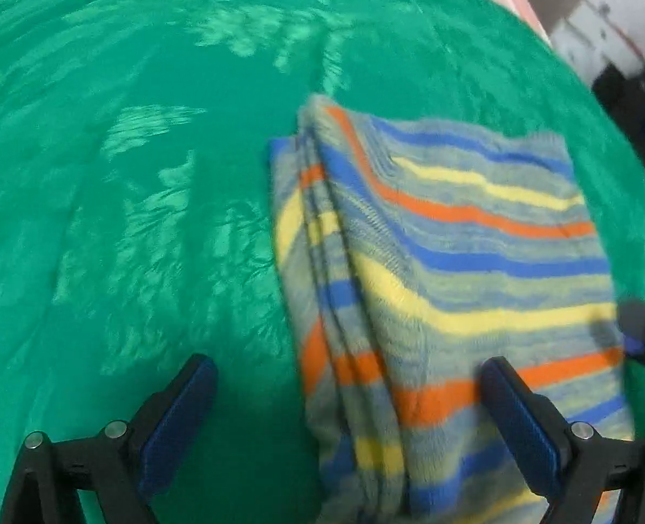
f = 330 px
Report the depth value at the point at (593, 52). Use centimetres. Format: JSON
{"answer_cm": 92.5}
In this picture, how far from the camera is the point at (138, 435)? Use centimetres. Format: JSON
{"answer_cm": 6.5}
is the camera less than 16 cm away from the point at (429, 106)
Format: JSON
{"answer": false}
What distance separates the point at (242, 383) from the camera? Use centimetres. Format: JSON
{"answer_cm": 10.9}
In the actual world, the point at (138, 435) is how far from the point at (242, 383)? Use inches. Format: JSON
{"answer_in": 1.9}
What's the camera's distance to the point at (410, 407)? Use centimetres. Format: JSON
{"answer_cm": 9.1}
